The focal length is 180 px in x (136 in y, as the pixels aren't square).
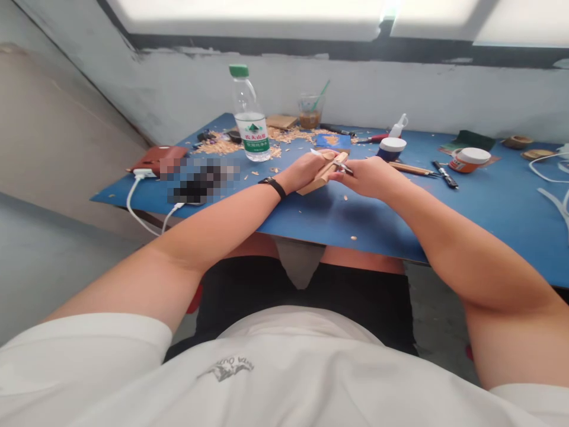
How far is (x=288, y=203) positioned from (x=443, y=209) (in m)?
0.261

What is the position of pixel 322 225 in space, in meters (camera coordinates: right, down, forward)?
(0.072, 0.030, 0.338)

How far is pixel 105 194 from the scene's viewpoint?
46.4cm

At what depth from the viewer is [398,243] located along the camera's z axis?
0.296 m

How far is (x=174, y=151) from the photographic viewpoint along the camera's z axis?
52.8cm

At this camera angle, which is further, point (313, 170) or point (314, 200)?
point (314, 200)

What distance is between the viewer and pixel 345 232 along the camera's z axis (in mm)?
324

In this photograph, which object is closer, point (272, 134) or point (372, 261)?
point (372, 261)

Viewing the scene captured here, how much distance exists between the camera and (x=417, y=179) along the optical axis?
0.420m

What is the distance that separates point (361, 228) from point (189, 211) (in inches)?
13.61

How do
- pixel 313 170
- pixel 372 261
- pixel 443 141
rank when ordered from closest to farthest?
pixel 313 170, pixel 372 261, pixel 443 141

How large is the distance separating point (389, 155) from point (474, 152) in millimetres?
193

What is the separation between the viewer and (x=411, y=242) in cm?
29.1

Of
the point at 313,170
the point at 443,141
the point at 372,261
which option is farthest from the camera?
the point at 443,141

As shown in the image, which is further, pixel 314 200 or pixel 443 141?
pixel 443 141

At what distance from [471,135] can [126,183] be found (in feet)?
3.033

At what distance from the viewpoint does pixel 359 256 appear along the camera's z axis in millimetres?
387

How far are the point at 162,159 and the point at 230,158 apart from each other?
18.0cm

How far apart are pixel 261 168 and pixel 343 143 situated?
0.254m

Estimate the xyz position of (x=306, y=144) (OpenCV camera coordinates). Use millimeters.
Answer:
(70, -277, 557)

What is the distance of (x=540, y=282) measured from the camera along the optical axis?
178 mm

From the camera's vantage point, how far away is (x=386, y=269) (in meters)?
0.371

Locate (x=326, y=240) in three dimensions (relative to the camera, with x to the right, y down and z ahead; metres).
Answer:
(0.075, 0.062, 0.318)
